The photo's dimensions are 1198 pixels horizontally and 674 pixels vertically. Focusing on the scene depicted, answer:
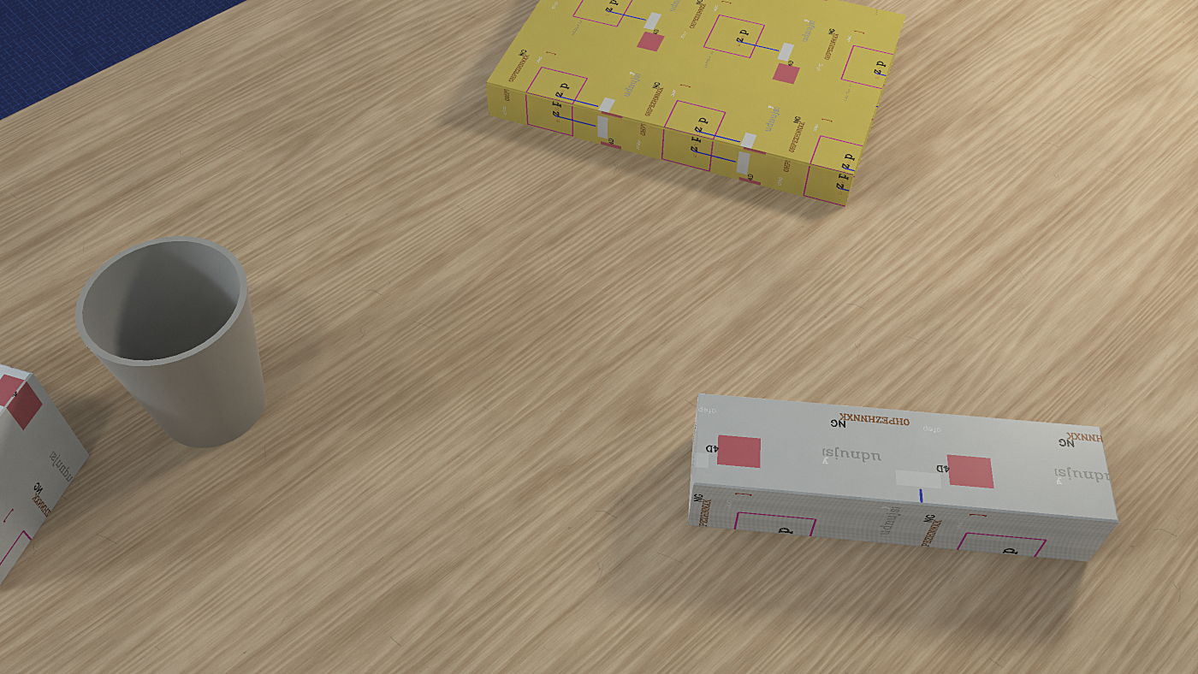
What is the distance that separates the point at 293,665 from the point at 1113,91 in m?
0.574

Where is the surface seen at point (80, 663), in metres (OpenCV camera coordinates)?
(-0.218, 0.137, 0.476)

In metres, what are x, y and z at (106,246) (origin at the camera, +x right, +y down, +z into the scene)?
(-0.269, -0.049, 0.617)

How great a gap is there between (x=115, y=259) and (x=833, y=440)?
0.328m

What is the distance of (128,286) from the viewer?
514mm

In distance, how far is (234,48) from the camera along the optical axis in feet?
2.359

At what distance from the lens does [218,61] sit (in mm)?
711

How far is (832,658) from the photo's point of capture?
1.567 ft

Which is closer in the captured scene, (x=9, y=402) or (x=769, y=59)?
(x=9, y=402)

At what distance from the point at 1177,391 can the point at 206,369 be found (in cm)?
46.2

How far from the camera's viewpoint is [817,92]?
65.7cm

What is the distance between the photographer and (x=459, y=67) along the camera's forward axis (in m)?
0.708

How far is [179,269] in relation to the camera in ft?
1.710

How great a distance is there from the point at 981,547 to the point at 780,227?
210 mm

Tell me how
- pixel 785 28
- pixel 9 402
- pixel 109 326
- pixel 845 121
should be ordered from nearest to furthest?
1. pixel 9 402
2. pixel 109 326
3. pixel 845 121
4. pixel 785 28

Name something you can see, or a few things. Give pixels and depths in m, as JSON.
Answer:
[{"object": "box", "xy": [900, 477], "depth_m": 0.487}]

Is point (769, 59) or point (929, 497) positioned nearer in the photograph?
point (929, 497)

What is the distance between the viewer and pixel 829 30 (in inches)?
27.23
